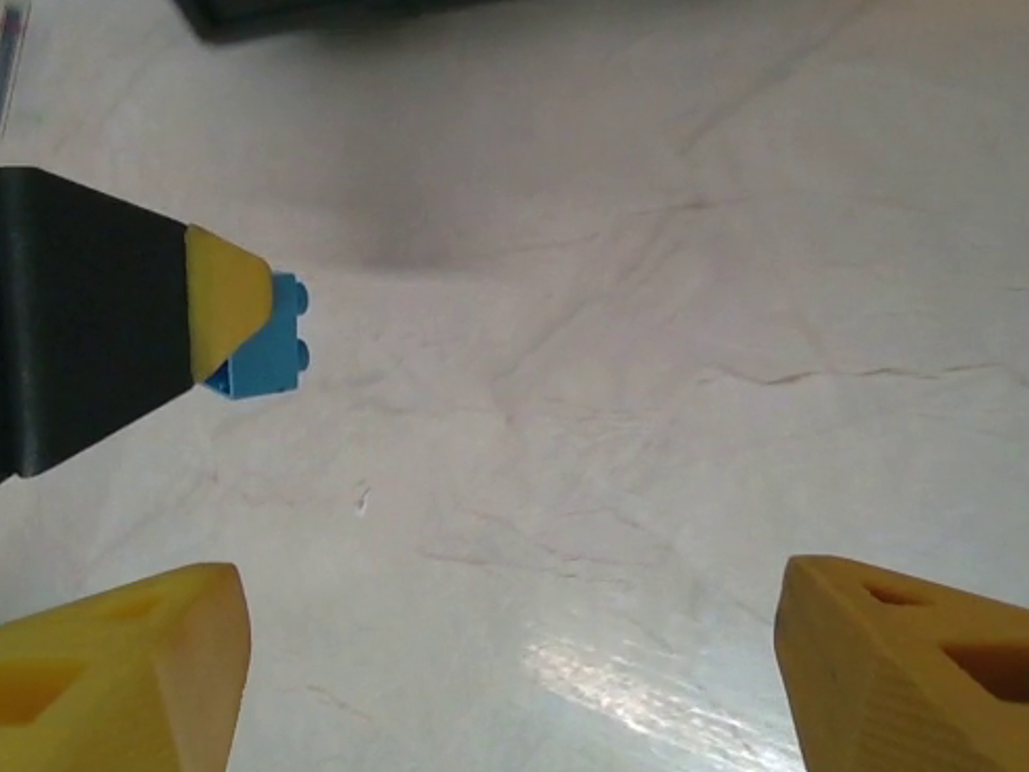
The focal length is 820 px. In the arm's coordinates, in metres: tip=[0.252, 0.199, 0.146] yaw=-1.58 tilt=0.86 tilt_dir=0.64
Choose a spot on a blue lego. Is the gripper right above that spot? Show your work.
Blue lego: at (270, 365)
Going straight down, the gripper lands at: (827, 520)
Error right in the image: about -0.127 m
Error up in the image: about 0.043 m
Image right, in the arm's axes = (cos(yaw), sin(yaw)) = (cos(-1.58), sin(-1.58)) = (-0.009, -1.000)
Image up, in the arm's axes = (-sin(yaw), cos(yaw)) = (1.000, -0.009)
Move = error right * image right + error up * image up = -0.127 * (-0.009, -1.000) + 0.043 * (1.000, -0.009) = (0.044, 0.127) m
Target = tip + move = (0.252, 0.199) + (0.044, 0.127) = (0.296, 0.326) m
Distance to move = sqrt(0.044^2 + 0.127^2) = 0.134 m
Lined up (within 0.02 m)? 0.134 >= 0.02, so no
